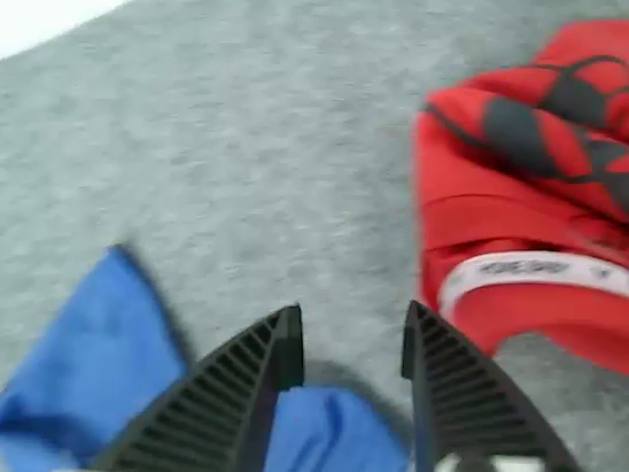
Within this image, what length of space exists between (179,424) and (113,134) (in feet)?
0.92

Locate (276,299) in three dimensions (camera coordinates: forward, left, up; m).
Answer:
(0.275, 0.020, -0.033)

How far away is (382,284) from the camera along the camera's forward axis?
0.837 feet

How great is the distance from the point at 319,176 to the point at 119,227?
130 mm

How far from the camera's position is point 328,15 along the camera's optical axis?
0.954 feet

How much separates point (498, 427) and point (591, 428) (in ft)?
0.53

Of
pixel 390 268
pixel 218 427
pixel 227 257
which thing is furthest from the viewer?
pixel 227 257

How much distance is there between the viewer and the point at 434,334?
11.5 centimetres

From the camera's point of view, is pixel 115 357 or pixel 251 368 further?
pixel 115 357

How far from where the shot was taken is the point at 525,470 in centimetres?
7.4

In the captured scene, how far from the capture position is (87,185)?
33.3 centimetres

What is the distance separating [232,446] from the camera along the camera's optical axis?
0.09m

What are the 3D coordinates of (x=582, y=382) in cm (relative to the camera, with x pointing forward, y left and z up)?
(21.9, -11.5, -6.3)

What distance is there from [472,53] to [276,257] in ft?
0.48

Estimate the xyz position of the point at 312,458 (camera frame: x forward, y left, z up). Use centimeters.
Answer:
(24.1, 0.1, -10.3)

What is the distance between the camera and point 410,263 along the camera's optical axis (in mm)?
252

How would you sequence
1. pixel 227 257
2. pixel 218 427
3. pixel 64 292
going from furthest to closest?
pixel 64 292 → pixel 227 257 → pixel 218 427

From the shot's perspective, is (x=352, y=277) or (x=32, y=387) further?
(x=32, y=387)

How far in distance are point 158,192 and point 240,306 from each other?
0.09m

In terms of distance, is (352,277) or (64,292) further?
(64,292)

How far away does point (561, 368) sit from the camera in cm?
22.3

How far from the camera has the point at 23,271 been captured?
13.40 inches

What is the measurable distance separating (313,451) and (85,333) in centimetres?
15.1
